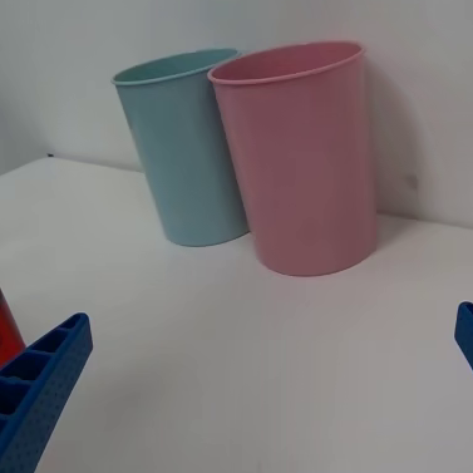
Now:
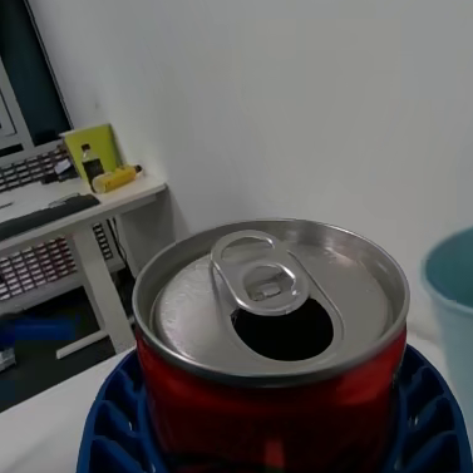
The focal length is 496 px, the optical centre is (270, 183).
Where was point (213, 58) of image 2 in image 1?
out of view
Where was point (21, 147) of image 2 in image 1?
out of view
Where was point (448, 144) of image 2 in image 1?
[147, 15]
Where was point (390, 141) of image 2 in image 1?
[111, 18]
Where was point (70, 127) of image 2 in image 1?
out of view
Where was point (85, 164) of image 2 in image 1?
out of view
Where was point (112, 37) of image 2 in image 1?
out of view
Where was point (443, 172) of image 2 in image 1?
[146, 37]
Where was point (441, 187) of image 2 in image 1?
[146, 49]
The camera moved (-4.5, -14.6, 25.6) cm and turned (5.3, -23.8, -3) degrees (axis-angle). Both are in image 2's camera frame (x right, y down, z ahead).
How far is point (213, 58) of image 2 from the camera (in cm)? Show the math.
Match in image 1: out of view, so can't triangulate
Depth ~ 98.6 cm
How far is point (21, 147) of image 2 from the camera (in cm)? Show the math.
Match in image 1: out of view, so can't triangulate
Depth ~ 339.6 cm
